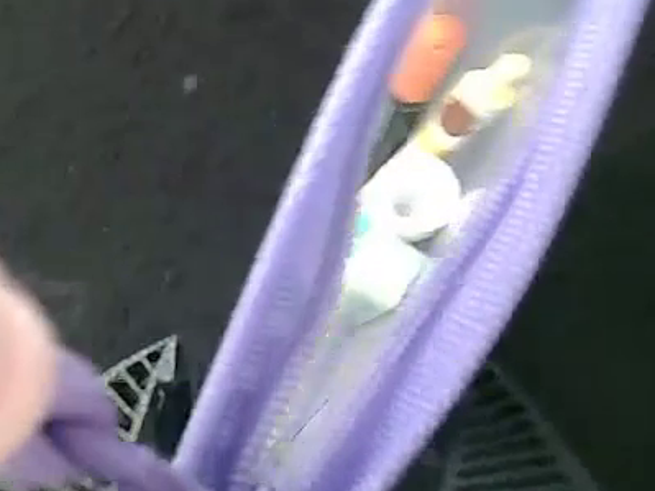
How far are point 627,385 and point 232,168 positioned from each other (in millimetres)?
183

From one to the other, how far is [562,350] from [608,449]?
0.121 feet

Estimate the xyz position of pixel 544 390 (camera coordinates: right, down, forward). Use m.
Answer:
(0.079, 0.053, 0.277)

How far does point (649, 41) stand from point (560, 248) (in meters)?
0.085

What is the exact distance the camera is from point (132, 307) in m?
0.333

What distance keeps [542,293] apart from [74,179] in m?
0.225

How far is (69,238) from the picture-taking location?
35.2 cm

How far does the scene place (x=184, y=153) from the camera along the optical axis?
13.57 inches

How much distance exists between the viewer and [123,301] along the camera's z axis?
1.097 ft

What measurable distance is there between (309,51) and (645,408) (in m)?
0.200

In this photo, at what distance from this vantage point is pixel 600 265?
11.14 inches

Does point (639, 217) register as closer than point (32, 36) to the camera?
Yes

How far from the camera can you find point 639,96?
0.952 ft

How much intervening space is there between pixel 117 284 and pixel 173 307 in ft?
0.107

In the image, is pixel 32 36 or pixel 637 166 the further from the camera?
pixel 32 36

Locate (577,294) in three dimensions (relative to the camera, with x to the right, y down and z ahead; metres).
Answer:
(0.092, 0.018, 0.283)

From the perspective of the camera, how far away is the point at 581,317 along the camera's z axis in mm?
281

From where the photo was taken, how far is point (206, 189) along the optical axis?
0.336 meters

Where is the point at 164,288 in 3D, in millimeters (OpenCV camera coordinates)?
(-74, 19, 330)

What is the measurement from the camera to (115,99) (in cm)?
36.4
